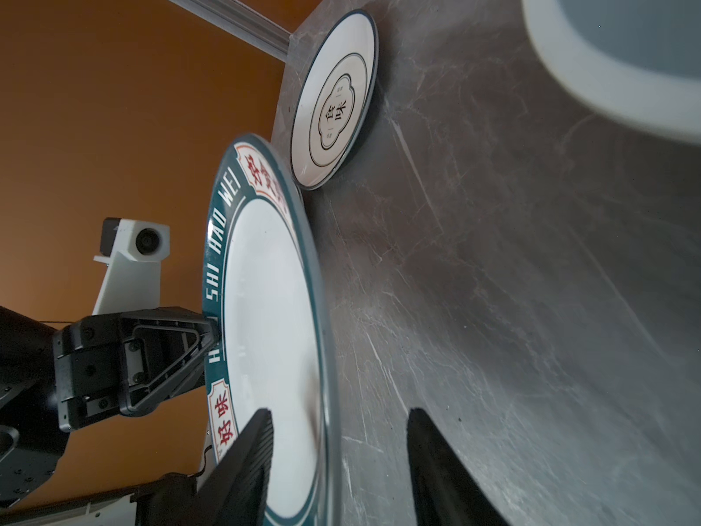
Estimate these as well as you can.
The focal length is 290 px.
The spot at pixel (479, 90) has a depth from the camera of 214 mm.
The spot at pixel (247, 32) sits 597 mm from the camera.
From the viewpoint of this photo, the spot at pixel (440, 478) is 67 mm away.
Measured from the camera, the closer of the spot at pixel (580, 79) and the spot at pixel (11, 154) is the spot at pixel (580, 79).
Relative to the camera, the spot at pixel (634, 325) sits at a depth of 136 mm.
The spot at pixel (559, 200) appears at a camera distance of 165 mm.
